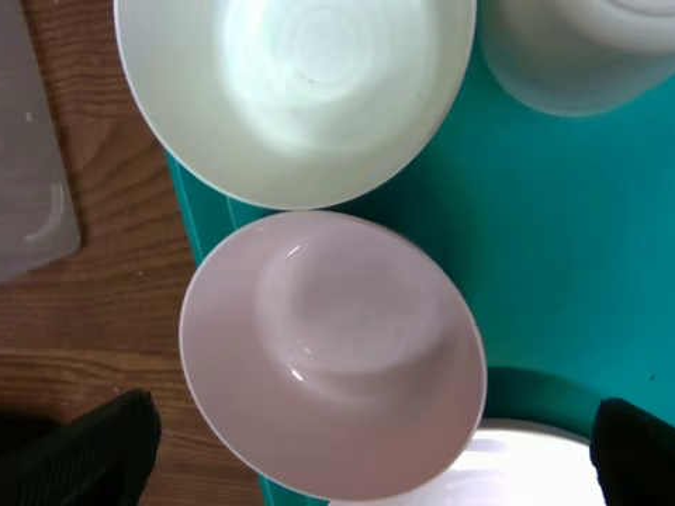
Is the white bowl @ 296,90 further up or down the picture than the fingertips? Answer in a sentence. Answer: In the picture, the white bowl @ 296,90 appears further up.
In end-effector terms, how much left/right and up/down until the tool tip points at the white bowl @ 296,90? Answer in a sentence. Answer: In the wrist camera view, aligning the jaws with the white bowl @ 296,90 takes a move of 3.3 cm left and 5.0 cm up.
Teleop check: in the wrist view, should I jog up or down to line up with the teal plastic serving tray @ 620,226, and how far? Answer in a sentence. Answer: Measured in the wrist cam image, the teal plastic serving tray's vertical distance from the end effector's aim line is 0.2 cm up.
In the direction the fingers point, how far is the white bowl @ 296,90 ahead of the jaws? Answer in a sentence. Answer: Looking down the gripper's axis, the fingertips are behind the white bowl @ 296,90 by 12.8 cm.
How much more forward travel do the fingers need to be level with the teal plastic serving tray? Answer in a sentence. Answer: Moving straight along its axis, the tool tip reaches the level of the teal plastic serving tray after 9.8 cm.
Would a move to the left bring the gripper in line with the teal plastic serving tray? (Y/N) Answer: N.
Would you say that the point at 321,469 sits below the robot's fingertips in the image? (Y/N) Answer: Y.
